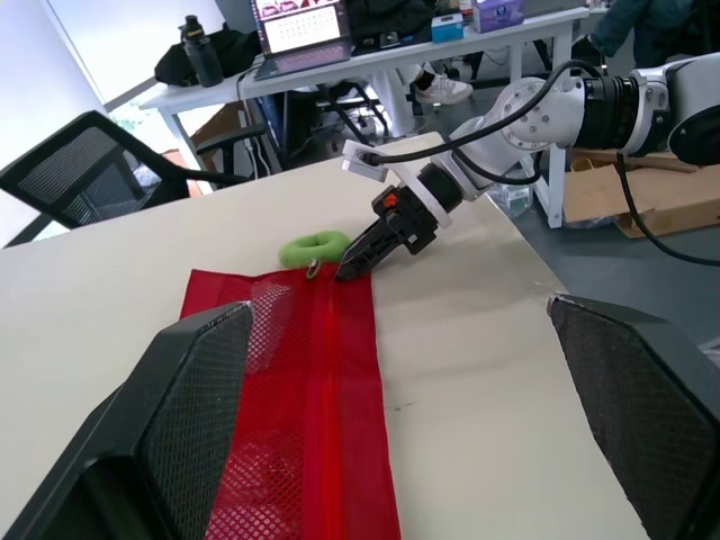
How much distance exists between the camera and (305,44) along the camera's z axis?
133.1cm

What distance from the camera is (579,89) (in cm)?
33.9

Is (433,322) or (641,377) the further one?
(433,322)

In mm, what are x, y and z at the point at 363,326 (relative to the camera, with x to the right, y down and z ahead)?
(2, 46, 363)

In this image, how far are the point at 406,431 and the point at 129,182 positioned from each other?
1031 mm

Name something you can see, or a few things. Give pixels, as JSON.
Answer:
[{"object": "green ring", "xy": [312, 244]}]

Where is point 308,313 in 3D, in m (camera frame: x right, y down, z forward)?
(-0.046, 0.037, 0.387)

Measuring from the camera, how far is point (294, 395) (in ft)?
1.032

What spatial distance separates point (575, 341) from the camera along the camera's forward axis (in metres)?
0.094

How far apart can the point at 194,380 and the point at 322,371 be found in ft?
0.864

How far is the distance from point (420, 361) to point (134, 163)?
104.6 centimetres

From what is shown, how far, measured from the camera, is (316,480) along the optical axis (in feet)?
0.849

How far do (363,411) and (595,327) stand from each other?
0.748 ft

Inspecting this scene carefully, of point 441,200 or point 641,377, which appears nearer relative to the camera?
point 641,377

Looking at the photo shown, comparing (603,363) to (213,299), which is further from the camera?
(213,299)

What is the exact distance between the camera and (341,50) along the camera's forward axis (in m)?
1.292

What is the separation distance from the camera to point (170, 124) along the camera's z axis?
137.3cm

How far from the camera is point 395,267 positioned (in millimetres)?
417
